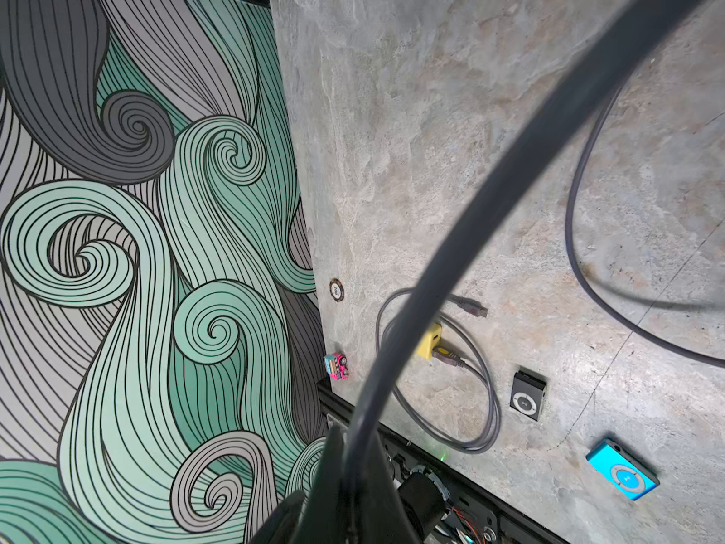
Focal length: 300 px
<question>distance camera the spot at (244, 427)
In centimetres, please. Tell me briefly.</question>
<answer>The spot at (244, 427) sits about 57.1cm away.</answer>
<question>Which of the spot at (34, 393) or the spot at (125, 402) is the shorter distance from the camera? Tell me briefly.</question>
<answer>The closer one is the spot at (34, 393).</answer>
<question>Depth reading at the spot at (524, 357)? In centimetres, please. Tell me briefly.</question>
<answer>Roughly 32.4cm from the viewpoint.</answer>
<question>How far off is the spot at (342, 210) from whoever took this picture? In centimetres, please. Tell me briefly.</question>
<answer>Maybe 48.7cm.</answer>
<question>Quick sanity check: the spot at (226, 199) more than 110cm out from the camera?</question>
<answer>No.</answer>
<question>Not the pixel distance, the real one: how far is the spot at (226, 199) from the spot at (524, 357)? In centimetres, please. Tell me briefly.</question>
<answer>My estimate is 49.2cm.</answer>
